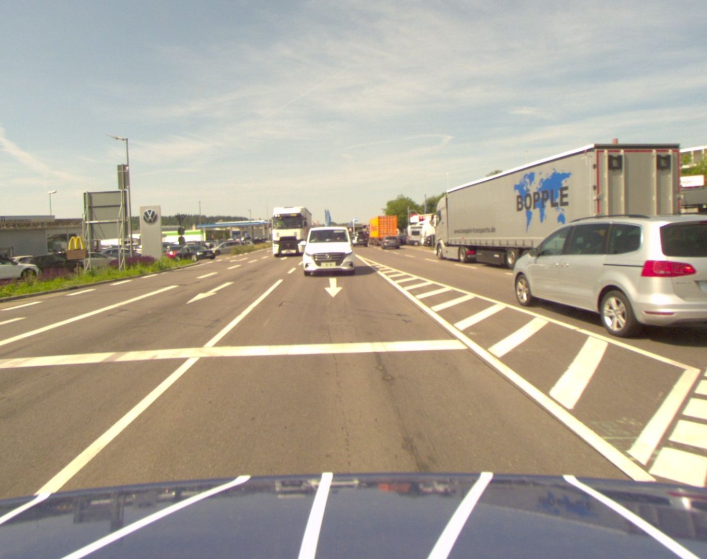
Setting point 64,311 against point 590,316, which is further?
point 64,311

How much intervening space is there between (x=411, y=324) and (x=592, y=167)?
7.98 meters

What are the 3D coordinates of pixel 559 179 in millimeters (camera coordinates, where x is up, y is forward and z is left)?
(3247, 15316, -6603)

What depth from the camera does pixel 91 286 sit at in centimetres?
1817

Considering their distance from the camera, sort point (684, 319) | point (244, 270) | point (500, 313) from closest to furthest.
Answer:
point (684, 319) < point (500, 313) < point (244, 270)

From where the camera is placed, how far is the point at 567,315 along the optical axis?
9.28 m

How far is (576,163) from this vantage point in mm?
14286

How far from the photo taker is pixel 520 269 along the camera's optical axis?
70.0ft

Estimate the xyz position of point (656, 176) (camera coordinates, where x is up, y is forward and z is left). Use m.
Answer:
(2.76, 12.68, -7.95)

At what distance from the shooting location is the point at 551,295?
860 centimetres

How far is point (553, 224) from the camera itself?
15876mm

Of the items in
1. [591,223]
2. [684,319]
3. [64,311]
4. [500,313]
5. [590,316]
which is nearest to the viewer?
[684,319]

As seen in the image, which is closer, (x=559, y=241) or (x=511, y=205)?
(x=559, y=241)

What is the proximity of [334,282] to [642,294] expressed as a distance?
36.1 feet

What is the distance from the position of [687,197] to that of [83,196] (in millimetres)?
24643

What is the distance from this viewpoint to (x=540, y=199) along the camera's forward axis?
54.6ft

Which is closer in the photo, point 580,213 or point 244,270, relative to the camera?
point 580,213

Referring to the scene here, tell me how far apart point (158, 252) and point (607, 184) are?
2599 centimetres

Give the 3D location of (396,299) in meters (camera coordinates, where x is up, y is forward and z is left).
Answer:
(-0.46, 11.75, -1.03)

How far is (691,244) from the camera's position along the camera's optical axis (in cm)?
564

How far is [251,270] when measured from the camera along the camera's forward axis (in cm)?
2304

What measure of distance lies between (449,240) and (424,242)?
29.1 m

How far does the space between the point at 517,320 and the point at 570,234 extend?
24.5 ft
